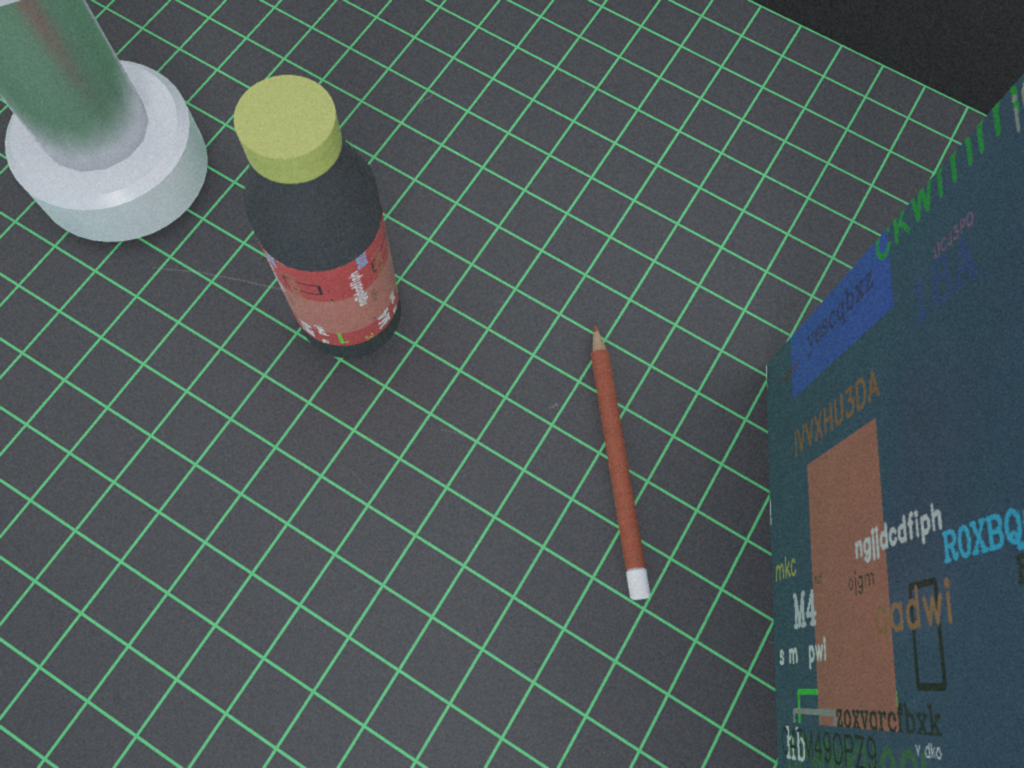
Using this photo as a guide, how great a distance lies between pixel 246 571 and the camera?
343mm

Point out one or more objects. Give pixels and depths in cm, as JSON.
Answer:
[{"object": "pen", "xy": [619, 471], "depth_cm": 35.5}]

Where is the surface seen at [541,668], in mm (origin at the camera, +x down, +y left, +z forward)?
(112, -12, 335)

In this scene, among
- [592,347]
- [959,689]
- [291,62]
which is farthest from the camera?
[291,62]

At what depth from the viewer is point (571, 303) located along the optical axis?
39.0 cm

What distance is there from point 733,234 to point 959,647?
23.9 cm

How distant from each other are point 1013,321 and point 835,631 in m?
0.13

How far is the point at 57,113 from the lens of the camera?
0.33m

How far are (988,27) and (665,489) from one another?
0.53 metres

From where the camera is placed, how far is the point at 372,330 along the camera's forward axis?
1.175ft

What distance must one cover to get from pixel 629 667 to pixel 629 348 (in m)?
0.14

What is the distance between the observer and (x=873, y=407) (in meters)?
0.27

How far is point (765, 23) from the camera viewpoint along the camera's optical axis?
44.9 centimetres

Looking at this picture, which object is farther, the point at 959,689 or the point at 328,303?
the point at 328,303

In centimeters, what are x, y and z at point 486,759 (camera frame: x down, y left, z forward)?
(14.3, 1.0, 32.3)

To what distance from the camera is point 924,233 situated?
244 millimetres

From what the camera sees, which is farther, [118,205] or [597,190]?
[597,190]

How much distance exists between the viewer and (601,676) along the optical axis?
0.34 m
